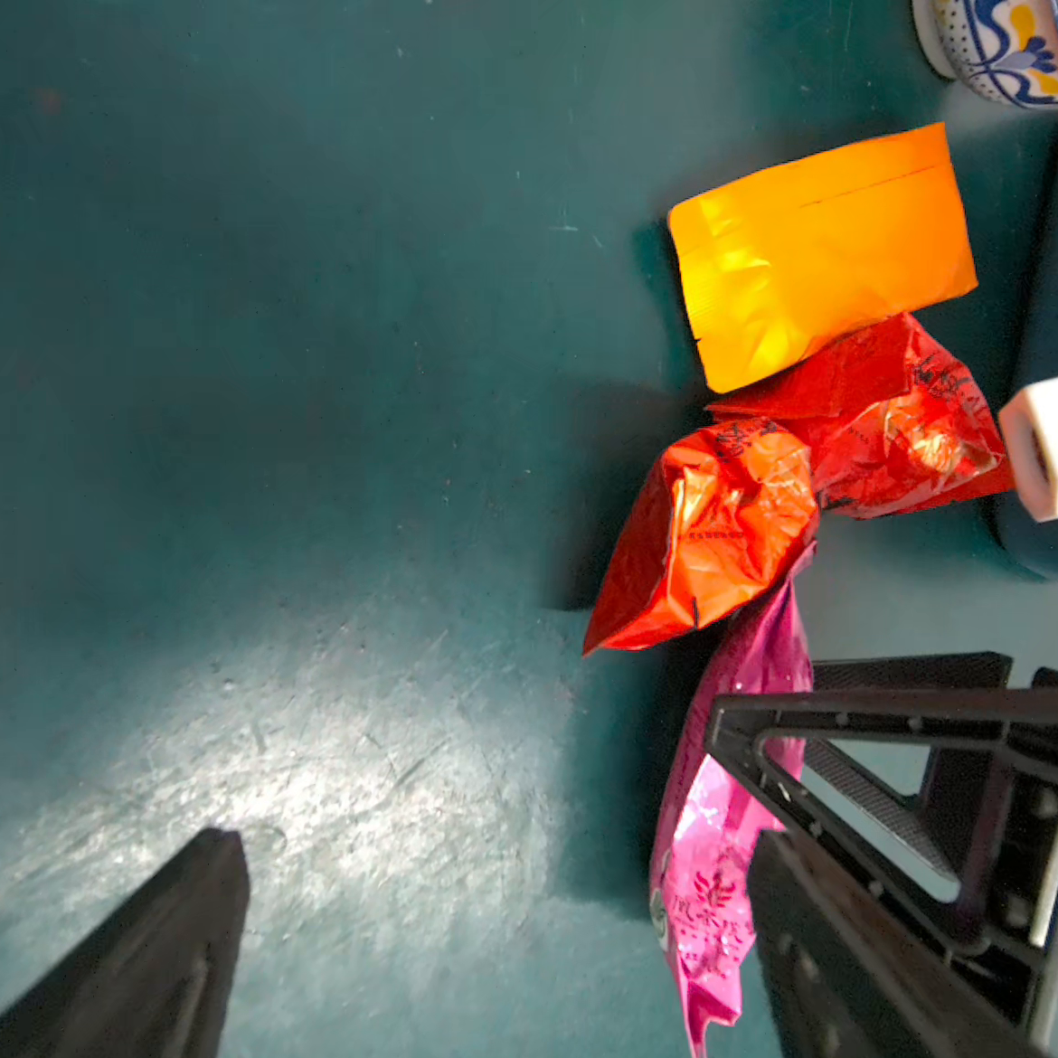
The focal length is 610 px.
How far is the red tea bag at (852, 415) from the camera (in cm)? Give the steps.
Real size: about 5.2 cm
Opposite edges: (820, 351), (902, 511)
Apparent size = sqrt((902 - 820)^2 + (511 - 351)^2) = 180 px
Distance = focal length * real size / apparent size = 610 * 5.2 / 180 = 17.6 cm
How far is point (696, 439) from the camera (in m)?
0.171
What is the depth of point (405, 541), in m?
0.158
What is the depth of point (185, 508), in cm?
13.4
